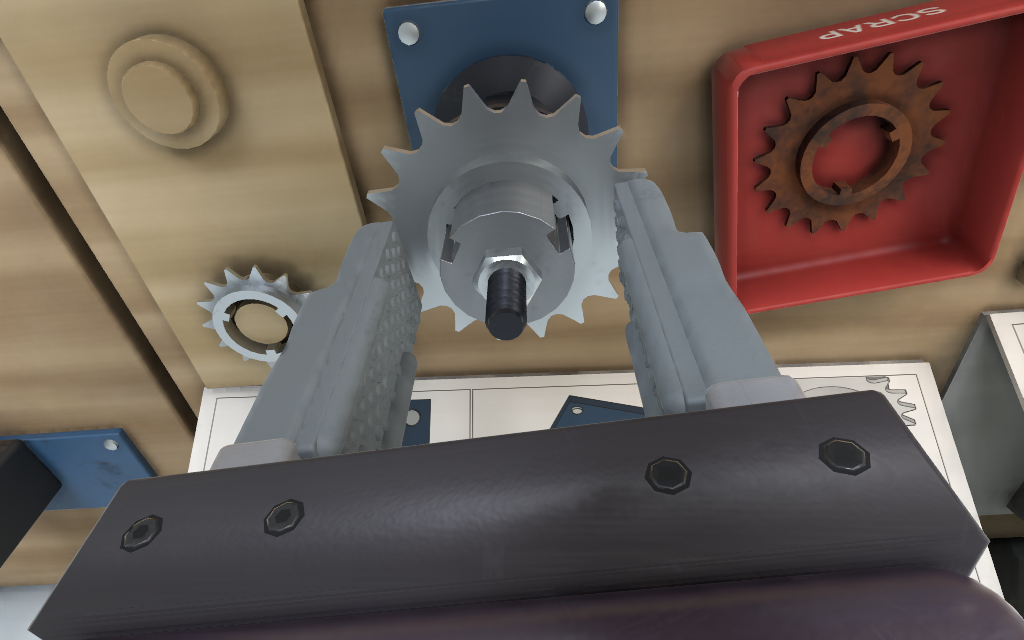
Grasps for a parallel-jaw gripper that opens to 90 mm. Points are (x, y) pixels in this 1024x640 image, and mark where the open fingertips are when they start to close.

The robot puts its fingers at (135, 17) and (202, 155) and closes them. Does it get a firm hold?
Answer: Yes

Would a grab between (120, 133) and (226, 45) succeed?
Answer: Yes

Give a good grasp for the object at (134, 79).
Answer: [[107, 10], [230, 161]]

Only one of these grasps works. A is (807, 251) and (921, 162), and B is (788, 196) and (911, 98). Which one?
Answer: B

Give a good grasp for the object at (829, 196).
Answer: [[786, 211], [914, 82]]

